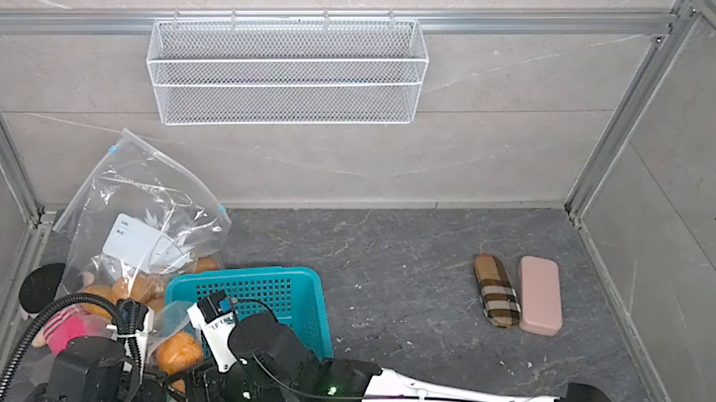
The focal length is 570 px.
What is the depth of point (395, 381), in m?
0.57
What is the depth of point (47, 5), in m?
0.92
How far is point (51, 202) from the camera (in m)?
1.24
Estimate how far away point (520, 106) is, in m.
1.08
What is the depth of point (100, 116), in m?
1.09
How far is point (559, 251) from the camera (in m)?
1.16
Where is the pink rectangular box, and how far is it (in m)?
(541, 314), 1.031 m
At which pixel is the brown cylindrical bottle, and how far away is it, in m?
(500, 299), 1.048 m
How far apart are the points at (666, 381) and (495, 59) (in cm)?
65.4
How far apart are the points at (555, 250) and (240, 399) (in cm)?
80.8
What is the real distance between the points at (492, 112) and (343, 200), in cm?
35.0
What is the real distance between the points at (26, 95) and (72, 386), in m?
0.74
